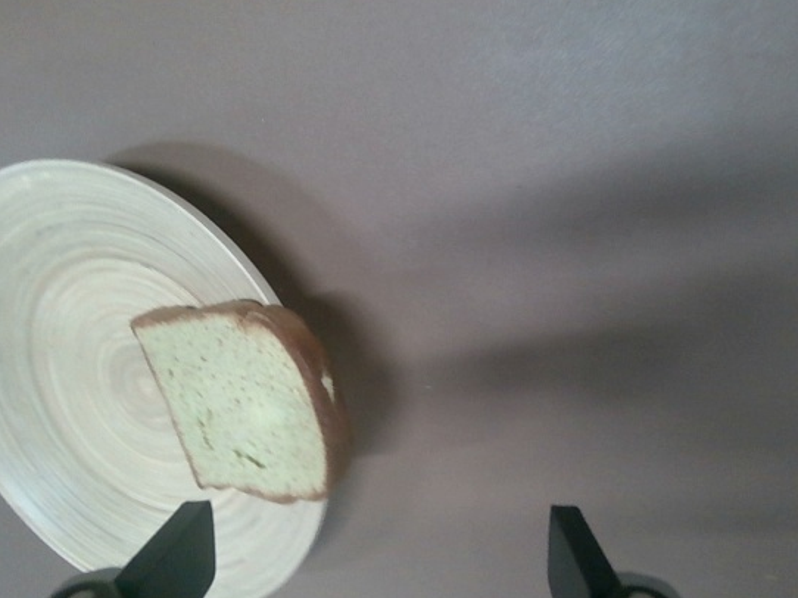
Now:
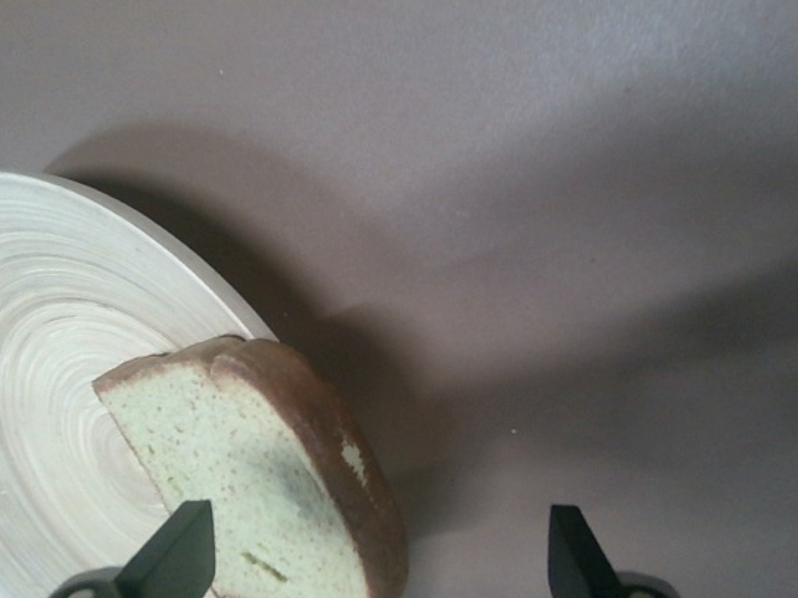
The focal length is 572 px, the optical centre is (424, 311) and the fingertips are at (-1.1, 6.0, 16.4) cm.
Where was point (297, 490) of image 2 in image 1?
[289, 401]
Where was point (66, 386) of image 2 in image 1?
[96, 321]
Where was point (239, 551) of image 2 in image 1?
[231, 448]
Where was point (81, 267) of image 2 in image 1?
[137, 236]
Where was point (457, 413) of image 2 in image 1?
[394, 372]
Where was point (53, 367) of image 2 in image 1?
[89, 305]
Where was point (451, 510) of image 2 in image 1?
[380, 438]
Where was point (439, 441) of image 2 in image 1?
[379, 389]
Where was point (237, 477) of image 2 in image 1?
[244, 393]
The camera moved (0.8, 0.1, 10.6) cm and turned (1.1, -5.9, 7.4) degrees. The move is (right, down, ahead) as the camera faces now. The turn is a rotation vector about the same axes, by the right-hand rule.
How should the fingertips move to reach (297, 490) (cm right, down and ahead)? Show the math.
Same point in image 1: (289, 401)
Lens distortion: small
With the camera's turn undone = (289, 401) rotated by (-1.1, 5.9, -7.4) degrees = (363, 423)
Shift in y = 423 - 490 = -67 px
Pixels from centre = 423 - 311 = 112 px
Depth = (focal length × move down - pixels from centre × move ahead) / shift = (572 × 0.1 - 112 × 10.6) / (-67) = (57.2 - 1187.2) / (-67) = -1130 / (-67) = 16.9 cm
Right of the camera = (x - centre x) × depth / focal length = (297 - 424) × 16.9 / 572 = -3.8 cm
Down from the camera = (y - centre y) × depth / focal length = (490 - 311) × 16.9 / 572 = 5.3 cm
Offset = (right, down, depth) - fingertips = (-3.8, 5.3, 16.9) - (-1.1, 6.0, 16.4) = (-2.7, -0.7, 0.5) cm
If I closed now, would that point be between the fingertips? maybe
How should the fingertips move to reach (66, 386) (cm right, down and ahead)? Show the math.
Same point in image 1: (96, 321)
Lens distortion: small
With the camera's turn undone = (96, 321) rotated by (-1.1, 5.9, -7.4) degrees = (174, 368)
Shift in x = 174 - 66 = 108 px
Pixels from centre = 174 - 424 = -250 px
Depth = (focal length × move right - pixels from centre × move ahead) / shift = (572 × 0.8 - (-250) × 10.6) / 108 = (457.6 - (-2650)) / 108 = 3107.6 / 108 = 28.8 cm
Right of the camera ≈ -18.2 cm
Down from the camera ≈ 3.8 cm
Offset = (right, down, depth) - fingertips = (-18.2, 3.8, 28.8) - (-1.1, 6.0, 16.4) = (-17.1, -2.2, 12.4) cm
If I closed now, would that point be between the fingertips? no
